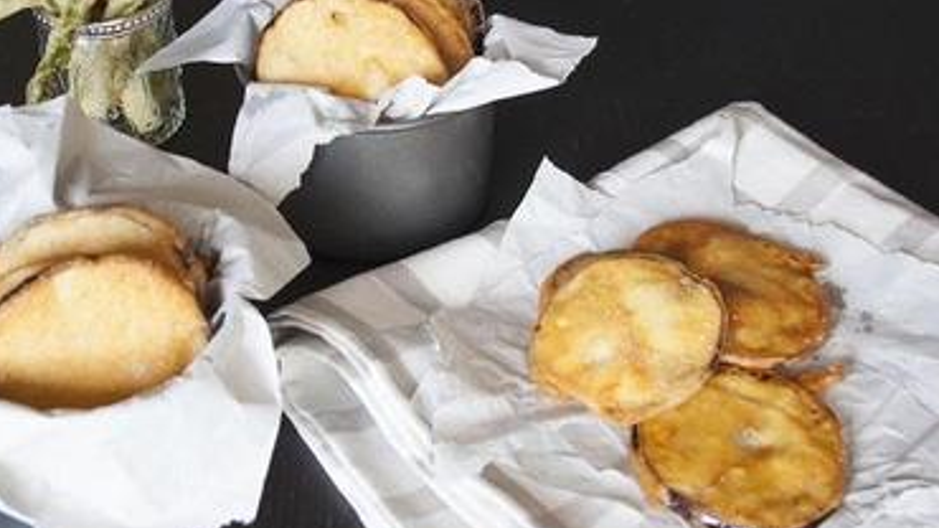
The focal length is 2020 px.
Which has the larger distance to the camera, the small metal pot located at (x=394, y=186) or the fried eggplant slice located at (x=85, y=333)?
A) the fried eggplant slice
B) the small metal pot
B)
